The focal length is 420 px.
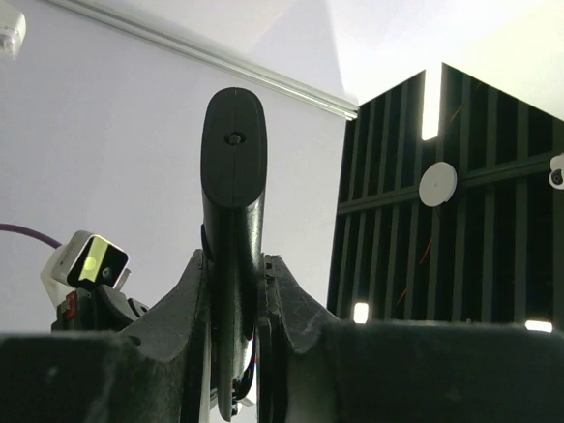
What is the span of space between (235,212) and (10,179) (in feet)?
2.69

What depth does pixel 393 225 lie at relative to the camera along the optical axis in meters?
2.51

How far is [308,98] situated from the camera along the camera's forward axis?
106.8 centimetres

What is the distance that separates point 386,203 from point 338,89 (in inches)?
61.58

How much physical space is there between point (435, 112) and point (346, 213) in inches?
33.06

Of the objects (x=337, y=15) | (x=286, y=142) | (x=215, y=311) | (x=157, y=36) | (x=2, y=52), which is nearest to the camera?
(x=215, y=311)

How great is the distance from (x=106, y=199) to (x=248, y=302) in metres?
0.79

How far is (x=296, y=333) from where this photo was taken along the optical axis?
77 millimetres

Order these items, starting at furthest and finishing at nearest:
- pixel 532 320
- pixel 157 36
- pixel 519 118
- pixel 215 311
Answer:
1. pixel 519 118
2. pixel 532 320
3. pixel 157 36
4. pixel 215 311

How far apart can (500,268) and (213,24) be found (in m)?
1.65

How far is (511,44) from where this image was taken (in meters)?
0.81

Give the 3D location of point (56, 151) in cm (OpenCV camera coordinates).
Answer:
(-44.4, -11.8, 78.4)

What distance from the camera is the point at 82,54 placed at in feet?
2.74

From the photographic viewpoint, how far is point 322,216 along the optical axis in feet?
3.57

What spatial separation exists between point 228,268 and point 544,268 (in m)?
2.03

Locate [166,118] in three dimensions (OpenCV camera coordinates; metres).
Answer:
(-0.257, -0.207, 0.909)

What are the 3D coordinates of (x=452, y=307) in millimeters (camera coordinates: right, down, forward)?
(817, 463, 2089)

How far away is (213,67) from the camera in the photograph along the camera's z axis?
38.61 inches

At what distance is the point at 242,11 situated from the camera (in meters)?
0.82

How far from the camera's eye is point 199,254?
0.14 meters

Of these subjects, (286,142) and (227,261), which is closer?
(227,261)

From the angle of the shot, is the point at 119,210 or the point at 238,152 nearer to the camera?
the point at 238,152

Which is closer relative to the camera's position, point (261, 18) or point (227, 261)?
point (227, 261)
